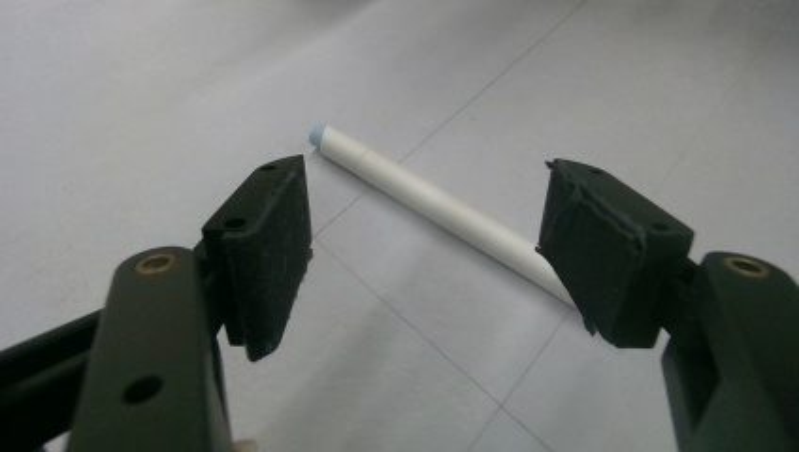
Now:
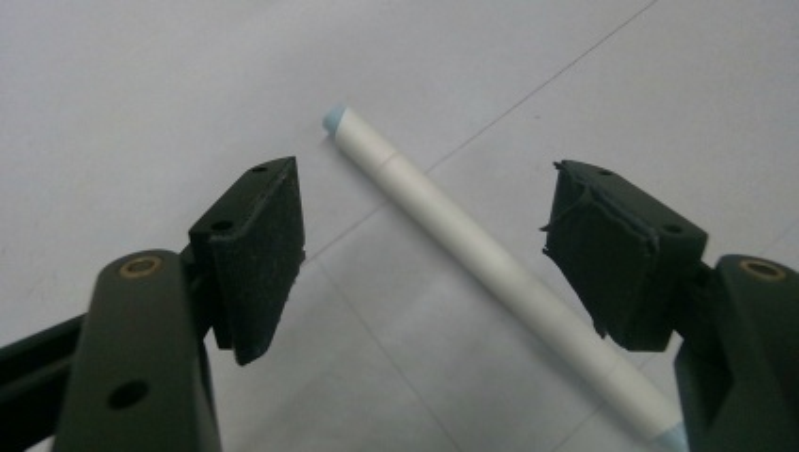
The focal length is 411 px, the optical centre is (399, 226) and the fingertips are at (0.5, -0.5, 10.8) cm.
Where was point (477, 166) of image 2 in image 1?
[434, 157]
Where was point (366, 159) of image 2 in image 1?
[345, 157]
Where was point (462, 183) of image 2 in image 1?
[425, 170]
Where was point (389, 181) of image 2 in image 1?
[369, 172]
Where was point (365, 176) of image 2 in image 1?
[346, 174]
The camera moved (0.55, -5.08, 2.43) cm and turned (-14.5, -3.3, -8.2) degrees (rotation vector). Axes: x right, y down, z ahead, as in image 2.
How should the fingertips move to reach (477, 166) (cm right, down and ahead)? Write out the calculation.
Match in image 1: (434, 157)
Lens distortion: small
Corrected for the turn = (434, 157) rotated by (14.5, 3.3, 8.2) degrees = (480, 50)
Disparity in y = 50 - 166 = -116 px
Pixels from centre = 50 - 226 = -176 px
Depth = (focal length * move down - pixels from centre * move ahead) / disparity = (411 * (-5.08) - (-176) * 2.43) / (-116) = (-2087.88 - (-427.68)) / (-116) = -1660.2 / (-116) = 14.3 cm
Right of the camera = (x - centre x) * depth / focal length = (477 - 399) * 14.3 / 411 = 2.7 cm
Down from the camera = (y - centre y) * depth / focal length = (166 - 226) * 14.3 / 411 = -2.1 cm
From the fingertips = (right, down, depth) - fingertips = (2.7, -2.1, 14.3) - (0.5, -0.5, 10.8) = (2.2, -1.6, 3.5) cm
Between the fingers? no
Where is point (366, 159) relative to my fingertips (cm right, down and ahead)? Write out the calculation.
Match in image 1: (345, 157)
Lens distortion: small
Corrected for the turn = (345, 157) rotated by (14.5, 3.3, 8.2) degrees = (385, 38)
Disparity in y = 38 - 159 = -121 px
Pixels from centre = 38 - 226 = -188 px
Depth = (focal length * move down - pixels from centre * move ahead) / disparity = (411 * (-5.08) - (-188) * 2.43) / (-121) = (-2087.88 - (-456.84)) / (-121) = -1631.04 / (-121) = 13.5 cm
Right of the camera = (x - centre x) * depth / focal length = (366 - 399) * 13.5 / 411 = -1.1 cm
Down from the camera = (y - centre y) * depth / focal length = (159 - 226) * 13.5 / 411 = -2.2 cm
From the fingertips = (right, down, depth) - fingertips = (-1.1, -2.2, 13.5) - (0.5, -0.5, 10.8) = (-1.6, -1.7, 2.7) cm
Between the fingers? no
